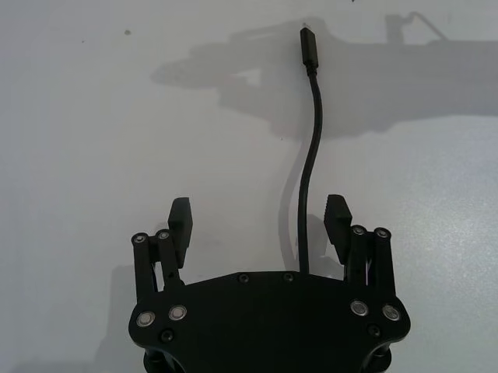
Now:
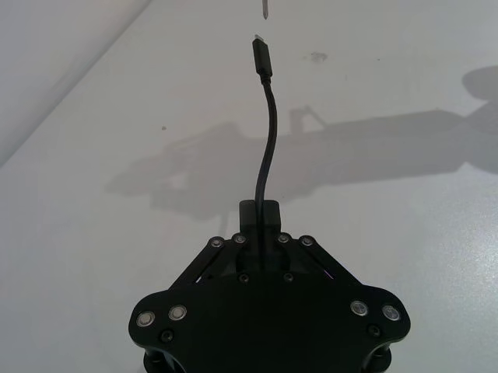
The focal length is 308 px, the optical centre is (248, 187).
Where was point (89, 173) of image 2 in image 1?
[29, 76]
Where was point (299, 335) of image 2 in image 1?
on the gripper
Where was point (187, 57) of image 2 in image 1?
out of view
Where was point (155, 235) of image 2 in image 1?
[114, 165]
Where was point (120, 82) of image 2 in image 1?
out of view
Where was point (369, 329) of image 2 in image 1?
on the gripper
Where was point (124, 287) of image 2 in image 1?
[68, 229]
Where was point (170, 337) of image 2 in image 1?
on the gripper
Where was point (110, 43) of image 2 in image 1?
out of view
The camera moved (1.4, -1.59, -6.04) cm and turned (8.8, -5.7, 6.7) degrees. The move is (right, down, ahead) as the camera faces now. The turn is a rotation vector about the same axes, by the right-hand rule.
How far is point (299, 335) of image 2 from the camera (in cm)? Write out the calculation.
Match in image 1: it moves with the camera, so can't triangulate
Depth ~ 9.4 cm
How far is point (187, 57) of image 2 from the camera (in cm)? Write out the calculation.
Match in image 1: out of view, so can't triangulate
Depth ~ 42.2 cm
